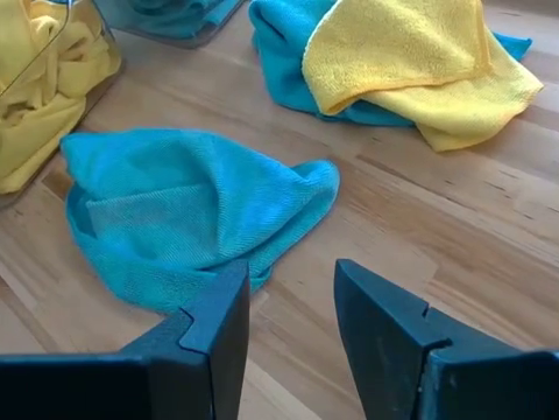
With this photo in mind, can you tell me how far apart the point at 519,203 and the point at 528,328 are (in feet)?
0.284

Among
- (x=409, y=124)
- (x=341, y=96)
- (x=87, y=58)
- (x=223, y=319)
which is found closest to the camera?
(x=223, y=319)

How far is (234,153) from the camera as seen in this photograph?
315 mm

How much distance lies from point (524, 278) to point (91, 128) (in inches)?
16.60

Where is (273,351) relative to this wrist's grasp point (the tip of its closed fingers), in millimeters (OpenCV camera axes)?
(-10, 79, 150)

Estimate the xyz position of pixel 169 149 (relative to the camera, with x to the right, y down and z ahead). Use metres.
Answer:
(-0.096, -0.052, 0.323)

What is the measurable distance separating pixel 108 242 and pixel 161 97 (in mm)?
180

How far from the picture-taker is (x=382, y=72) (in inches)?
11.71

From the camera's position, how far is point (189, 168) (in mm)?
317

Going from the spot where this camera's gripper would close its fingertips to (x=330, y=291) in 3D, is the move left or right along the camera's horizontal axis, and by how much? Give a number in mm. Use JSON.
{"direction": "right", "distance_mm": 31}

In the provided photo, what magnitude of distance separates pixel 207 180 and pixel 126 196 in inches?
2.91

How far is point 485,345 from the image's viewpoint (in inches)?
2.46

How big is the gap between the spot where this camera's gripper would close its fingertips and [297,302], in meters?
0.170

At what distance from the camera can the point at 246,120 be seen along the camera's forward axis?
1.193ft

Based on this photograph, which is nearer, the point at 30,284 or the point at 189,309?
the point at 189,309

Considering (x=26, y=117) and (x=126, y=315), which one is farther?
(x=26, y=117)

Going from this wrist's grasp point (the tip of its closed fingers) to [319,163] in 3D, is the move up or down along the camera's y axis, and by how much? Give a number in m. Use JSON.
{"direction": "up", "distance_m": 0.054}

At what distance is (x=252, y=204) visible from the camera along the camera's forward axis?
0.955ft

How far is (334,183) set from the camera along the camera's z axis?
0.945 feet

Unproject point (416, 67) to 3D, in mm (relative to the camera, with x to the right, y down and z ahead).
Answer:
(106, -111, 298)

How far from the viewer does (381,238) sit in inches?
11.08

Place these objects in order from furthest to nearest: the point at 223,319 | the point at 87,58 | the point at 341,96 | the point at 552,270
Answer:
the point at 87,58, the point at 341,96, the point at 552,270, the point at 223,319

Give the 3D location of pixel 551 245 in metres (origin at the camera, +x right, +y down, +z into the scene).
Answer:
(0.179, 0.023, 0.256)

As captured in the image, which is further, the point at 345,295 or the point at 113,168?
the point at 113,168

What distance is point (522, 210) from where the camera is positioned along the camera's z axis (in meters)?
0.270

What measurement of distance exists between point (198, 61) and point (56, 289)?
0.279 m

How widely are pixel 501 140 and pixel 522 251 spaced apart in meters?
0.091
